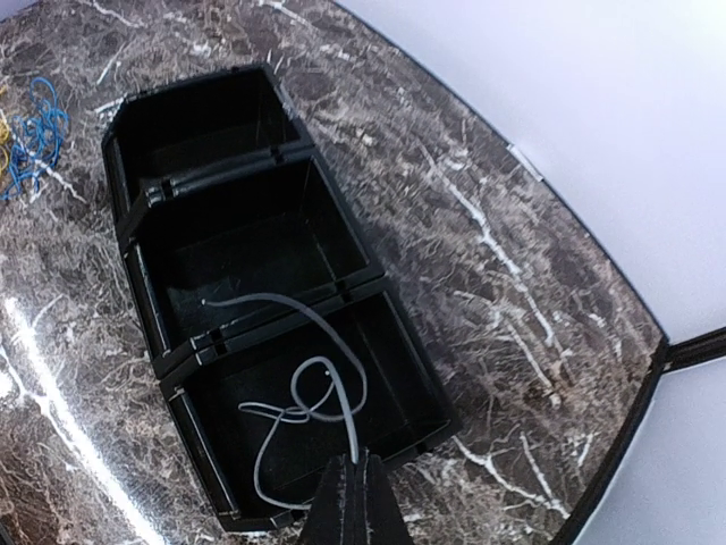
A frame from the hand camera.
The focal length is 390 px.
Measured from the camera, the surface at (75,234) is 31 cm away.
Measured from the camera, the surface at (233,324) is 24 cm away.
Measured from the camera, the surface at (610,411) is 36 cm away.
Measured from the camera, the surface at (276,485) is 27 cm away.
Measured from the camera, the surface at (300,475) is 28 cm away.
